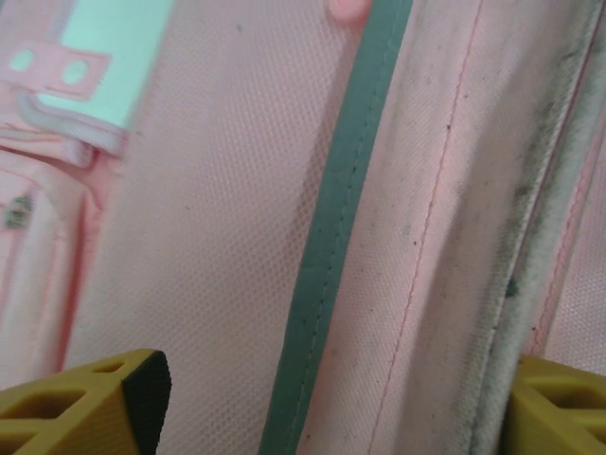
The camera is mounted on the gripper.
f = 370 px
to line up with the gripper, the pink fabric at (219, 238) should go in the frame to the right.
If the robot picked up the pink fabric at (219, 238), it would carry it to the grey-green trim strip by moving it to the right in the frame.
